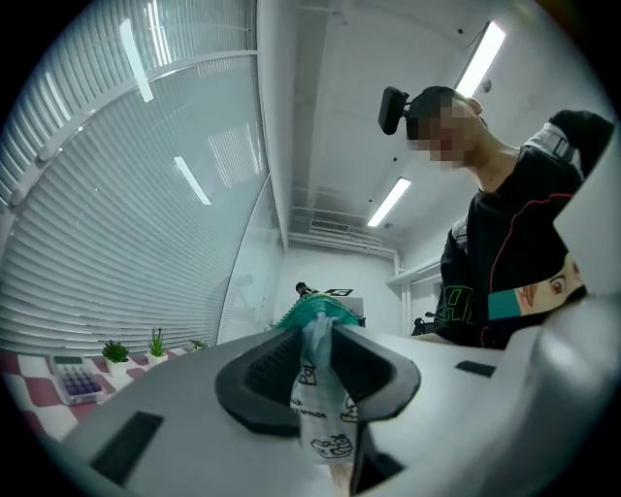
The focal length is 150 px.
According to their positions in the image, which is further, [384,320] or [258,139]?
[384,320]

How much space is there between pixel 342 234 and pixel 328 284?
122.8cm

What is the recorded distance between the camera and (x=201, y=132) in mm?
454

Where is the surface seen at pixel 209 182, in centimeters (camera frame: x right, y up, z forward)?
(-53.0, 34.4, 61.8)

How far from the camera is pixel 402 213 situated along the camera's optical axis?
118.81 inches

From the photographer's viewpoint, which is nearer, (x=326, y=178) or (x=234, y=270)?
(x=234, y=270)

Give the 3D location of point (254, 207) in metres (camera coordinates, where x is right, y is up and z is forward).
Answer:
(-0.528, 0.391, 1.247)

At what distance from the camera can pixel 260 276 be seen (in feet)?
5.71

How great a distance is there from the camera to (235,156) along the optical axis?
30.72 inches

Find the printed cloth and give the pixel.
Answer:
(320,427)

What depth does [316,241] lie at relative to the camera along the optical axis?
135.35 inches

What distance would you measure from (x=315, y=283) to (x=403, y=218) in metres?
2.60

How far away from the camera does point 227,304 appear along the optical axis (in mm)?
952

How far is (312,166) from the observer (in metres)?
2.37

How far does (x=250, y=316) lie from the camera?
149.7 centimetres

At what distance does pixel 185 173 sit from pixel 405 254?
4333 mm

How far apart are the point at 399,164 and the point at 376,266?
2530 millimetres

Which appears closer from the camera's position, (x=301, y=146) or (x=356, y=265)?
(x=301, y=146)
